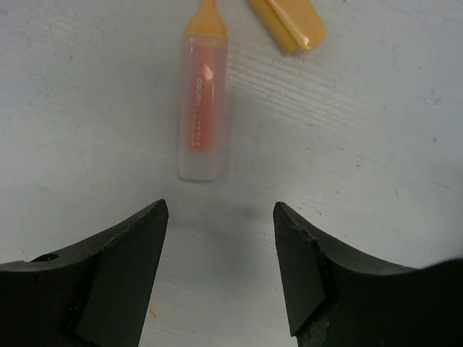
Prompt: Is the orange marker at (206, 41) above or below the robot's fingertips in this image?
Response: above

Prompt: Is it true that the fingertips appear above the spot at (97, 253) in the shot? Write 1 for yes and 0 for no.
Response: 1

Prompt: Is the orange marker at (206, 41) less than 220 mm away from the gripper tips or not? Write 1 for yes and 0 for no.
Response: 1

